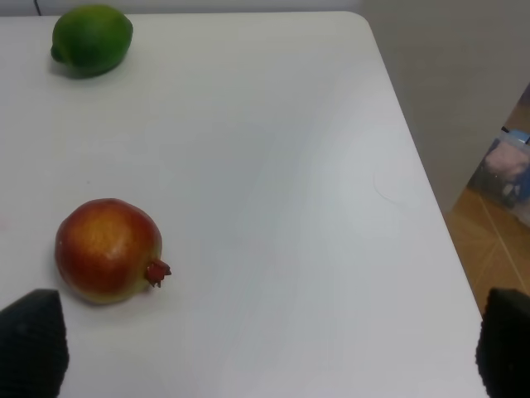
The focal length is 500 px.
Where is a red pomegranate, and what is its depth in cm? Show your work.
Position in the image: (108, 249)
Edges: (86, 203), (131, 296)
Span in the image = sqrt((131 - 86)**2 + (296 - 203)**2) = 103 px
Physical span ~ 7.4 cm
Distance from the camera = focal length * physical span / span in the image = 500 * 7.4 / 103 = 35.9 cm
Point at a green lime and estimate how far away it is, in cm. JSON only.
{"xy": [91, 39], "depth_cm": 50.3}
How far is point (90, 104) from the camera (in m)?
0.533
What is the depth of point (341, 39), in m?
0.592
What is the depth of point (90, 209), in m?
0.355
